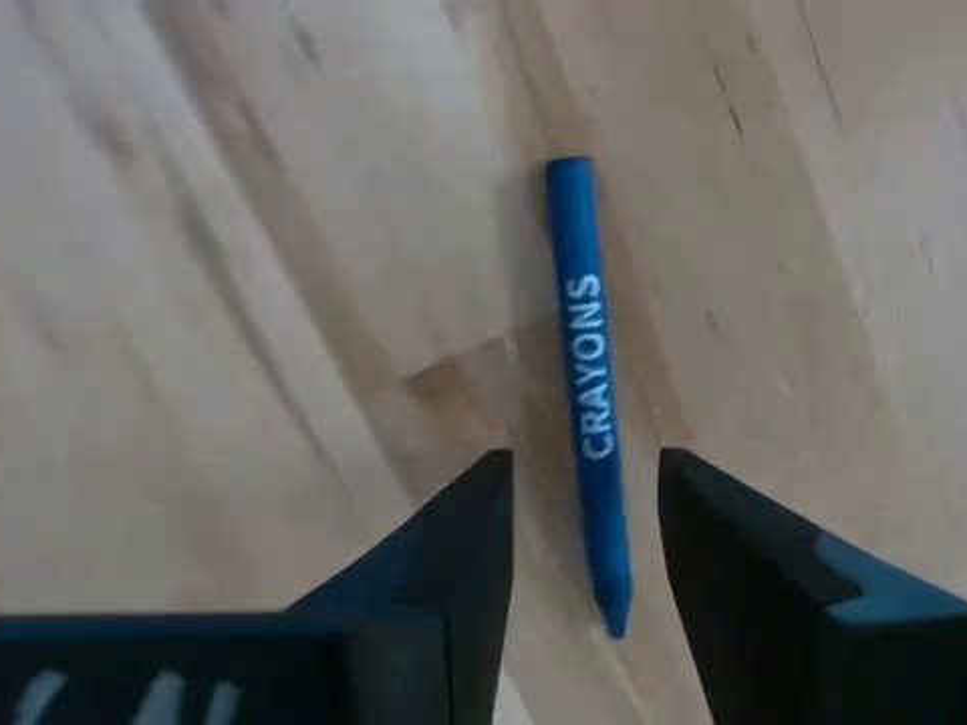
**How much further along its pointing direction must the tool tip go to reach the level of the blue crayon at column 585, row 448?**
0.006m ahead.

